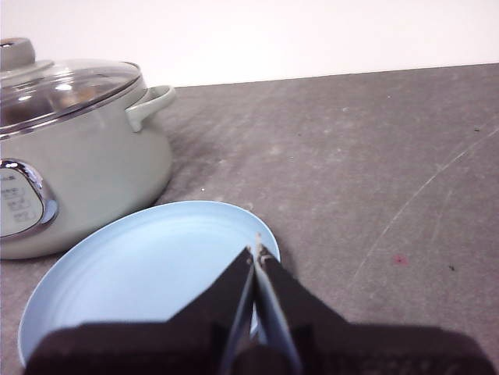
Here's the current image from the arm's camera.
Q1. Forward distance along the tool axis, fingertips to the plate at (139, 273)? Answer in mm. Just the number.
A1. 146

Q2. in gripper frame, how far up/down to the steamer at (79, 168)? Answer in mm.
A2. down: 27

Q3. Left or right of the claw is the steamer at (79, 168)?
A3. left

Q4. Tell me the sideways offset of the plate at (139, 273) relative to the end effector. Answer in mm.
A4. left: 101

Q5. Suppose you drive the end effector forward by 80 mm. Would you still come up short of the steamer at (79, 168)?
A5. Yes.

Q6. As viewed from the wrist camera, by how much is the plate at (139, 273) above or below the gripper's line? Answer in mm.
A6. down: 112

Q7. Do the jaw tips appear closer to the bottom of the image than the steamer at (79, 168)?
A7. Yes.

